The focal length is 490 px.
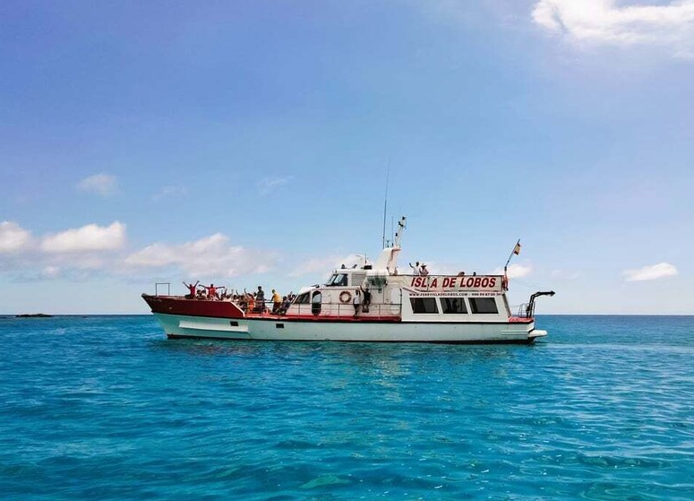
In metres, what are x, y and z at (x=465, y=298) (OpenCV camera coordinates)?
(7.00, 2.88, 29.05)

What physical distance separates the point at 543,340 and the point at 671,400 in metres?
27.6

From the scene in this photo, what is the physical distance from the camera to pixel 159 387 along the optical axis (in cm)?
1582

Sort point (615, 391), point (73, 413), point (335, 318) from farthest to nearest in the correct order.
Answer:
1. point (335, 318)
2. point (615, 391)
3. point (73, 413)

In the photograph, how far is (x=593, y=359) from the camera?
26810 millimetres

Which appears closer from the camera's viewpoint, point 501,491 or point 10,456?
point 501,491

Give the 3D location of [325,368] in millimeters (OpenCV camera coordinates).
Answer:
(-860, 4758, 19700)

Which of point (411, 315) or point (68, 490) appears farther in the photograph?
point (411, 315)

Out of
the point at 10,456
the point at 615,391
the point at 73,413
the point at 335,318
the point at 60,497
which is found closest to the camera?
the point at 60,497

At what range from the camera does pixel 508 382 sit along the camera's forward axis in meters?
17.3

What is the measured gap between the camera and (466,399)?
1406cm

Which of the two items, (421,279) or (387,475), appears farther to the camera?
(421,279)

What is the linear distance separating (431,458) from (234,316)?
70.4 ft

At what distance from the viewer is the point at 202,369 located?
19.7 m

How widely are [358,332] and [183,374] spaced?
471 inches

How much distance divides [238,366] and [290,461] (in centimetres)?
1277

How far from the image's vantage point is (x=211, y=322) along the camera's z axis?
95.1 feet

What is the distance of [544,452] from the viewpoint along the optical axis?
9.04 m

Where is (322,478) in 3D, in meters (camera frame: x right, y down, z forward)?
(-0.38, 3.59, 7.73)

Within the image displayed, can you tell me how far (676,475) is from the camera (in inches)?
313

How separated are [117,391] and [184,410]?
430cm

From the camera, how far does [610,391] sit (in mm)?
15972

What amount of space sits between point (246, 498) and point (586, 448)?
21.1ft
